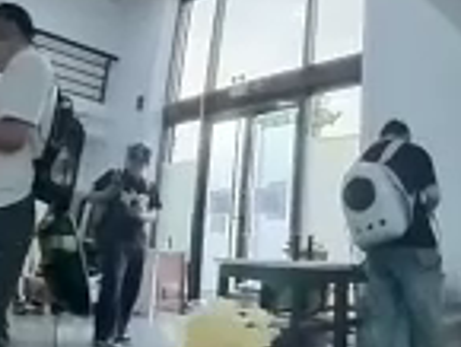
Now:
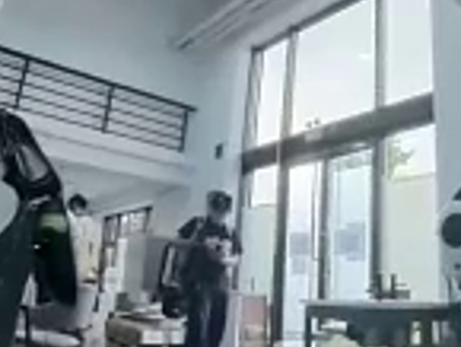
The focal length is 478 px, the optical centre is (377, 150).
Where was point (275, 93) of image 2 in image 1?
[201, 46]
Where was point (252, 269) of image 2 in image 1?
[171, 225]
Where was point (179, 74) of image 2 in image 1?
[103, 21]
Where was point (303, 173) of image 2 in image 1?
[226, 129]
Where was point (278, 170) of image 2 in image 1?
[201, 125]
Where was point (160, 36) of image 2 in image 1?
out of view
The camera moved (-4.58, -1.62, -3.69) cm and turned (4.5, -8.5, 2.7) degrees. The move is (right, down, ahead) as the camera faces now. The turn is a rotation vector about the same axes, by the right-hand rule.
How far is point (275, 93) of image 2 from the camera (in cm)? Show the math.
In image 1: (201, 46)
Lens distortion: too large to triangulate
Depth by eye ≈ 622.2 cm
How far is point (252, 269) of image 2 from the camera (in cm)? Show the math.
In image 1: (171, 225)
Lens distortion: too large to triangulate
Depth by eye ≈ 567.6 cm
